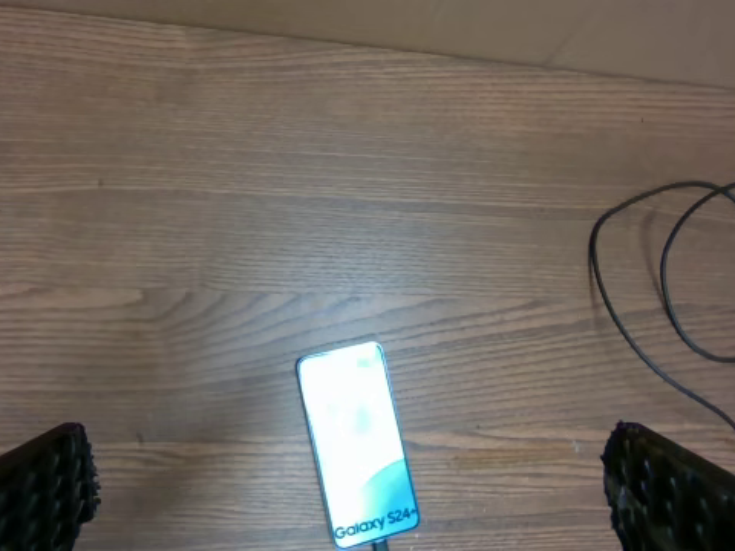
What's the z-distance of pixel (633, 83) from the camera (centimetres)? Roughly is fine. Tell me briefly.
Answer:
Along the camera's viewing axis, pixel (633, 83) is 58 cm out.
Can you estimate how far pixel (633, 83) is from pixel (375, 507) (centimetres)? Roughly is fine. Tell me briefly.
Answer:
A straight line from pixel (375, 507) to pixel (633, 83) would be 53 cm long.
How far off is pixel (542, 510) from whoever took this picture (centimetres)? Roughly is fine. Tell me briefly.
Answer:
Looking through the camera, pixel (542, 510) is about 46 cm away.
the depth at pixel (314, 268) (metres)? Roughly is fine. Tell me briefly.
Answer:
From the lens, pixel (314, 268) is about 0.45 m away.
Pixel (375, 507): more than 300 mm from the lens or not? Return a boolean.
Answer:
true
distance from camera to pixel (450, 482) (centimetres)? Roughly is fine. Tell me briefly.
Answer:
Pixel (450, 482) has a depth from the camera of 44 cm.
